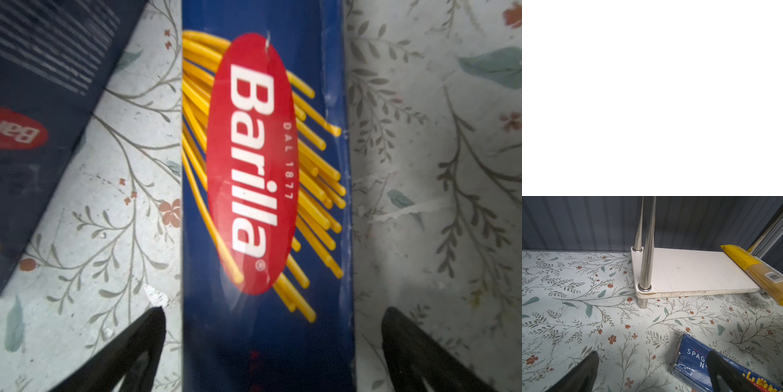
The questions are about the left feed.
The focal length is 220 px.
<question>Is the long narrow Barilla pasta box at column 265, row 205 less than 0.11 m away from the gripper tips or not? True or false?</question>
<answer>true</answer>
